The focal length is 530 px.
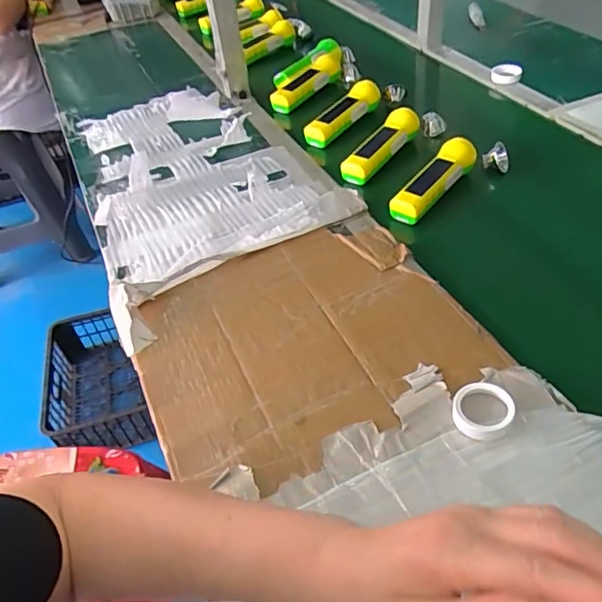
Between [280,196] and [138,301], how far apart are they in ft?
0.835

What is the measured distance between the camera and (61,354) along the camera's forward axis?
1.353m

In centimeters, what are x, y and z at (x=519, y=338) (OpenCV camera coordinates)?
(32.9, 5.7, 77.6)

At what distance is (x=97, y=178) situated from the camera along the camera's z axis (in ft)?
2.592

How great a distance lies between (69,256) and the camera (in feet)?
5.348

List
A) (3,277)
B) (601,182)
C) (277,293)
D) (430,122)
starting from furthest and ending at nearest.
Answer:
(3,277) → (430,122) → (601,182) → (277,293)

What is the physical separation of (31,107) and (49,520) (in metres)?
1.201

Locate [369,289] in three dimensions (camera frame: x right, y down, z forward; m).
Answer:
(0.078, -0.012, 0.595)

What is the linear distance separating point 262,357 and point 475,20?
0.845m

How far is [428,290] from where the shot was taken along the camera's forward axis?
0.583 m

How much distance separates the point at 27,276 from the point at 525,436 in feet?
5.038

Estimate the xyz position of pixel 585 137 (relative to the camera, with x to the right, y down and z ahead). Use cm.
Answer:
(40.0, -22.9, 73.0)

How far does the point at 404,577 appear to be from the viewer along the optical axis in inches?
9.04

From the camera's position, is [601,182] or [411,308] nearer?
[411,308]

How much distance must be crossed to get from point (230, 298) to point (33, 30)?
82.7 centimetres

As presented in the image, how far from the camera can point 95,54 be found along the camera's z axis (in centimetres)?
105.8

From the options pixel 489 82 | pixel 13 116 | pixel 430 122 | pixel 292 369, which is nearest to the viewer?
pixel 292 369

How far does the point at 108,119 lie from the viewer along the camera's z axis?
2.897 feet

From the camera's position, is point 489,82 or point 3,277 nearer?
point 489,82

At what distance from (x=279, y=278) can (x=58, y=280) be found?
124.1 centimetres

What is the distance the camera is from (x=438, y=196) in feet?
2.251

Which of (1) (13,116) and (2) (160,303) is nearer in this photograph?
(2) (160,303)

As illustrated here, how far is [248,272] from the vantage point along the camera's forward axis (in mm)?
639
